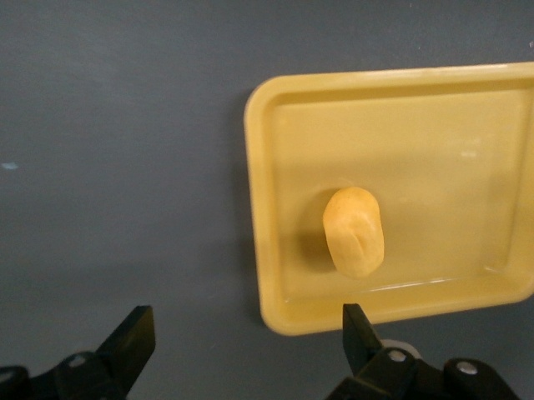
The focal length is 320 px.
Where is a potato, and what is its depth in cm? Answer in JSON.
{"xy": [351, 217], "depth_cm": 29.2}
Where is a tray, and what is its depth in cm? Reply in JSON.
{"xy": [436, 141], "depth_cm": 34.1}
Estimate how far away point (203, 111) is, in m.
0.308
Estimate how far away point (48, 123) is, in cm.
29.3
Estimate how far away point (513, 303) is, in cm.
41.7
